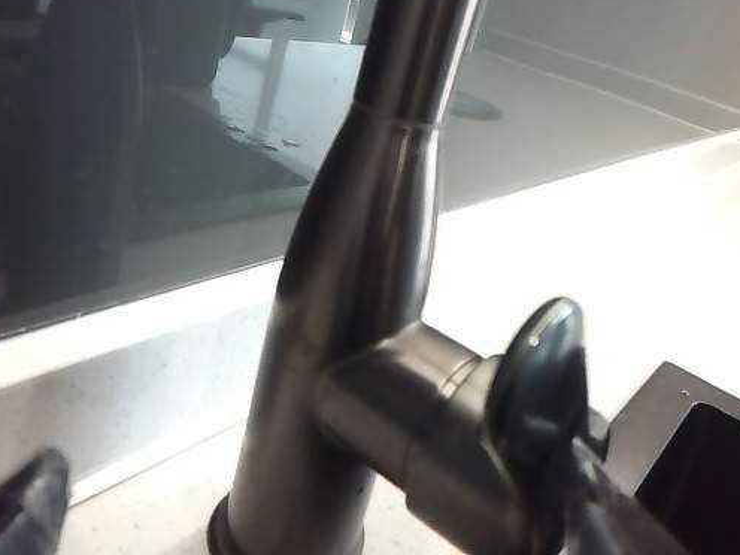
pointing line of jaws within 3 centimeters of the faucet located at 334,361 no
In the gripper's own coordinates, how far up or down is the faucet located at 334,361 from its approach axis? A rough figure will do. down: 4 centimeters
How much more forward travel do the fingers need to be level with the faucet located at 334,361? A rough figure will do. approximately 7 centimeters
